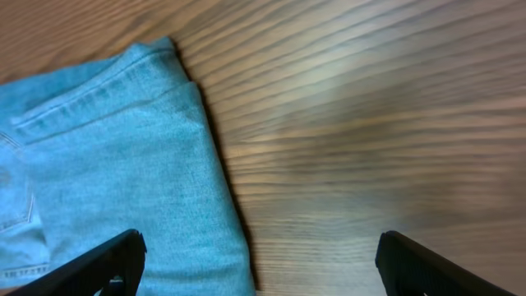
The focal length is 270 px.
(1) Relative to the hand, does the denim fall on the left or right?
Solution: Left.
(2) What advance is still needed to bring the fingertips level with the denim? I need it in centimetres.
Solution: 14.8cm.
